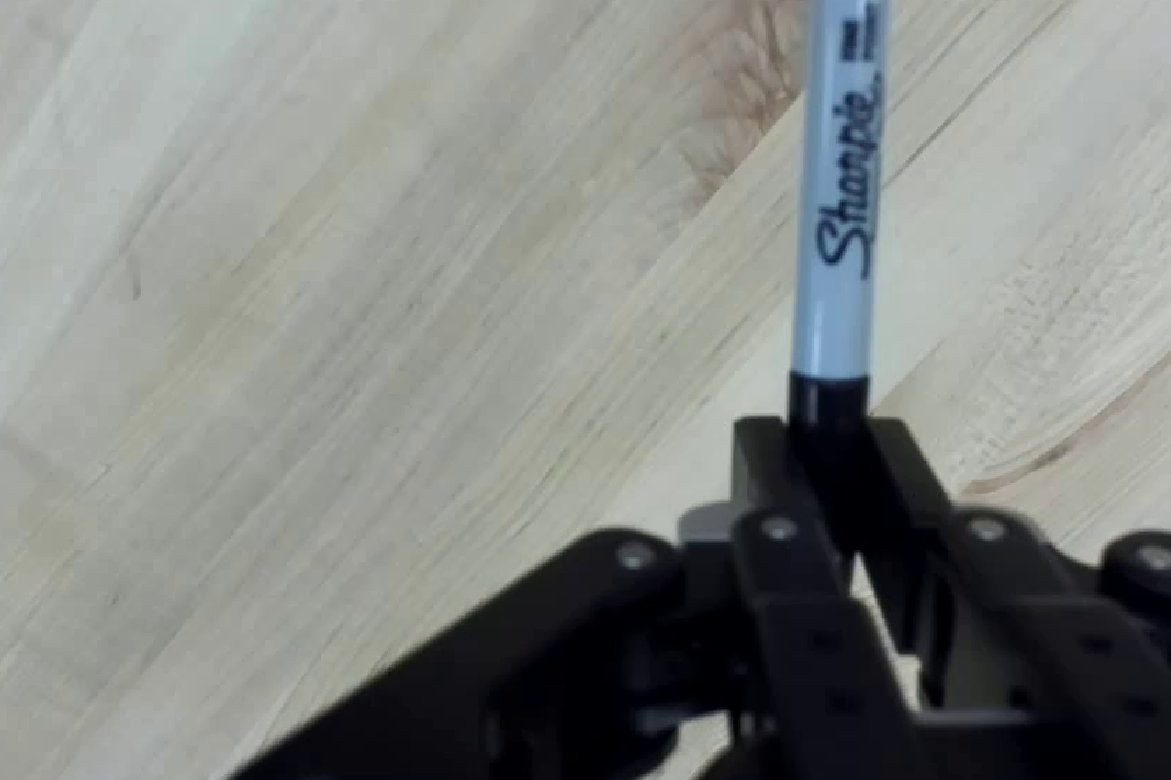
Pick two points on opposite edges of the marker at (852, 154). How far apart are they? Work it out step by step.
Real size ≈ 1.1 cm
Edge pixels: (805, 152), (880, 156)
Size in pixels = √((880 − 805)² + (156 − 152)²) = 75 px
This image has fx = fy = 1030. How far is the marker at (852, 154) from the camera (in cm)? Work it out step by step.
Depth = focal length × real size ÷ size in pixels = 1030 × 1.1 ÷ 75 = 15.1 cm
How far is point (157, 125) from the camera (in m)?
0.306
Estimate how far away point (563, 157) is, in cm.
30.8
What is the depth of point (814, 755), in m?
0.081
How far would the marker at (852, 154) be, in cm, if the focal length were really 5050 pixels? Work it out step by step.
Depth = focal length × real size ÷ size in pixels = 5050 × 1.1 ÷ 75 = 74.1 cm
